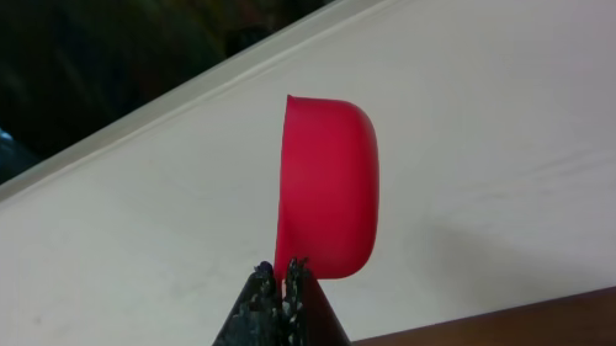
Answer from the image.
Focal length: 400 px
1. What distance separates the point at (256, 228) from the camera?
0.475 metres
2. Please compare the point at (413, 14) and the point at (388, 161) and say which is nearer to the camera.
the point at (413, 14)
3. Depth of the point at (519, 214) from the viewer?
0.422 metres
4. which one closer to camera, the point at (62, 20) or the point at (281, 97)?
the point at (281, 97)
5. How far does the point at (519, 214) sit from the point at (62, 20)?
1.429 metres
6. Say the depth of the point at (239, 175).
0.452 metres
7. Now find how far the point at (239, 175) is from the point at (388, 161).
0.164 metres
8. What's the as-the-crow-flies distance from the point at (281, 97) to the point at (413, 14)?
0.146 metres
